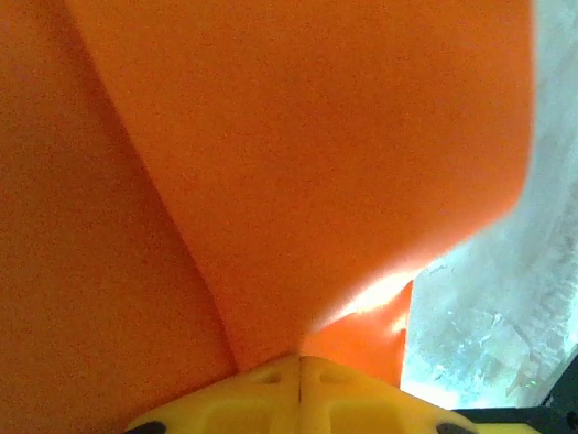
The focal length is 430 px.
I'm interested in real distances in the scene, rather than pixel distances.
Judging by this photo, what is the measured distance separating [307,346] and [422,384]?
0.080 meters

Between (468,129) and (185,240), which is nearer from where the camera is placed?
(185,240)

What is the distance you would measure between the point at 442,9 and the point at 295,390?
8.0cm

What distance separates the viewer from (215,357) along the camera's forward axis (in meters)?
0.078

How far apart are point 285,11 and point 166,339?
0.054m

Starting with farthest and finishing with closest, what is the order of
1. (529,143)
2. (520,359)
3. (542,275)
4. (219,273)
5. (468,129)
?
(520,359)
(542,275)
(529,143)
(468,129)
(219,273)

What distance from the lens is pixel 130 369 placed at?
6.7 centimetres

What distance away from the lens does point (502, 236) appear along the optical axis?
0.522 feet

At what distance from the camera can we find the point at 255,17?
0.062 m

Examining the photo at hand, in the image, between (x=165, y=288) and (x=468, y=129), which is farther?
(x=468, y=129)

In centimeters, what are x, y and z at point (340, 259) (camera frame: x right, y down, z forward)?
(1.1, 0.9, 8.9)

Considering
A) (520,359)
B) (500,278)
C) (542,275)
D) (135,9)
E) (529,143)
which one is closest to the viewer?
(135,9)

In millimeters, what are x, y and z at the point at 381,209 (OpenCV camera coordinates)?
(20, -2, 95)

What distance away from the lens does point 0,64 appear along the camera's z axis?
0.045 metres

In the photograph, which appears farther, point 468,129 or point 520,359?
point 520,359

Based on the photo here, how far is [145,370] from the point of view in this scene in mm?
69

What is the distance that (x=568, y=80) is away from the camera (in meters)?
0.156

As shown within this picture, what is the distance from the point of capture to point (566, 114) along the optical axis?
0.543 feet

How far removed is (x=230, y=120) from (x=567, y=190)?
0.193 m

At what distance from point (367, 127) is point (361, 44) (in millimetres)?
15

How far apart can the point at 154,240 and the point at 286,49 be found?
0.035 m

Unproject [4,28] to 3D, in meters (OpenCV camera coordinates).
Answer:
(-0.029, -0.019, 0.044)

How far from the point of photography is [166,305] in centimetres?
6.8
